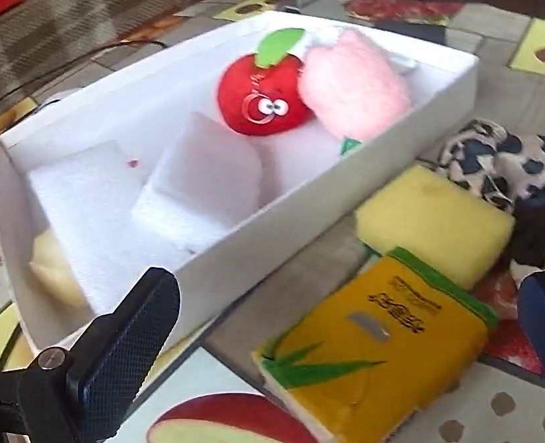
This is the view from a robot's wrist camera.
Say the depth of point (483,66). -> 12.0 in.
Okay, point (223,183) versus point (214,247): which one's closer to the camera? -> Point (214,247).
Need depth of point (334,176) from the camera. -> 7.3 in.
Is point (370,9) further away from the camera than point (511,230)? -> Yes.
camera to point (483,46) distance pls -> 12.9 in.
Distance, point (483,46) to point (370,9)? -> 6.7 in.
Report the point-to-point distance between point (511,230) and point (334,176). -> 3.3 in.
how far between point (223,183) and point (214,247) -> 1.9 in.
